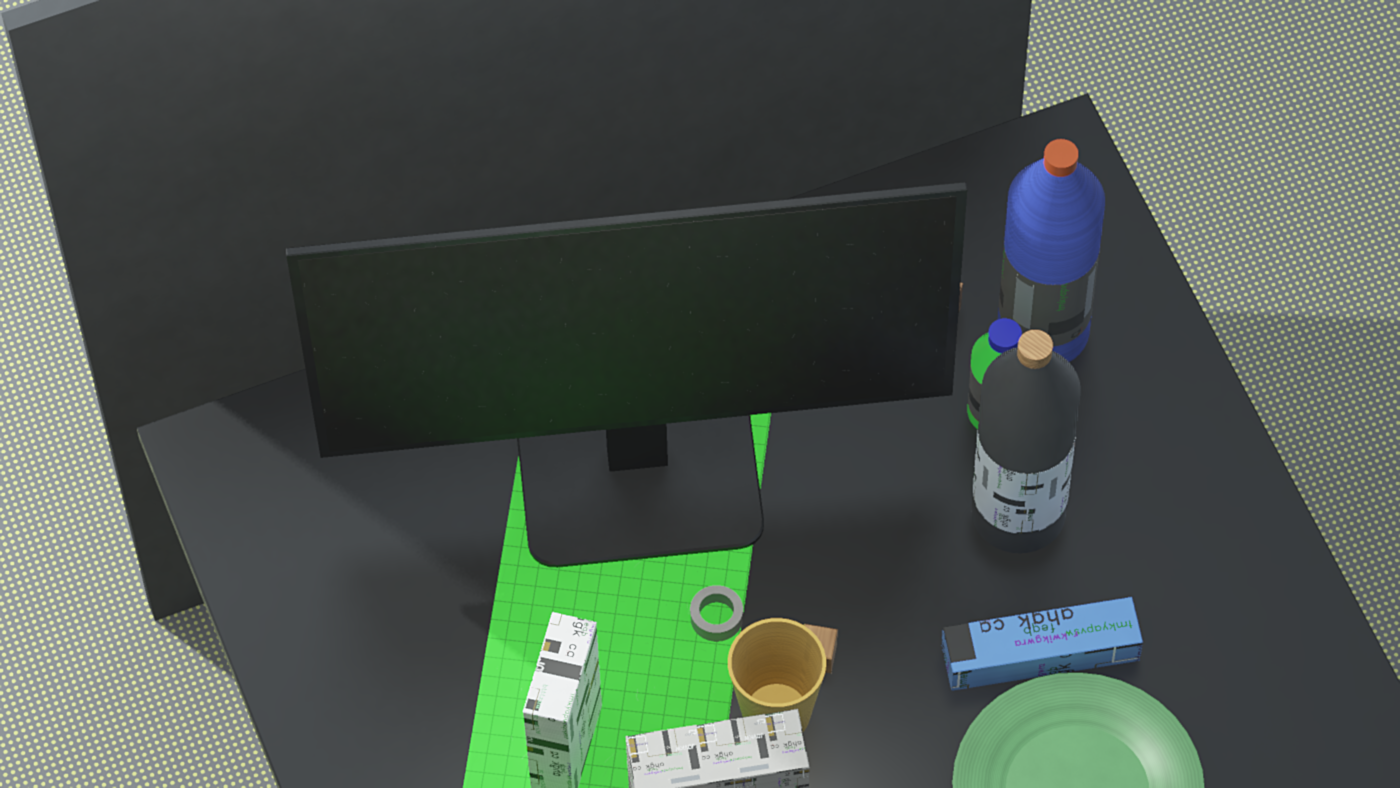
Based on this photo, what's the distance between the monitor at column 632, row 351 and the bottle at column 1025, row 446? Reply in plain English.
The bottle at column 1025, row 446 lies at a distance from the monitor at column 632, row 351 of about 36 centimeters.
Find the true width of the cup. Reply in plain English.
The real-world width of the cup is close to 9 centimeters.
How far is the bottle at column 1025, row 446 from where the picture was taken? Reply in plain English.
The picture puts the bottle at column 1025, row 446 at a depth of 422 centimeters.
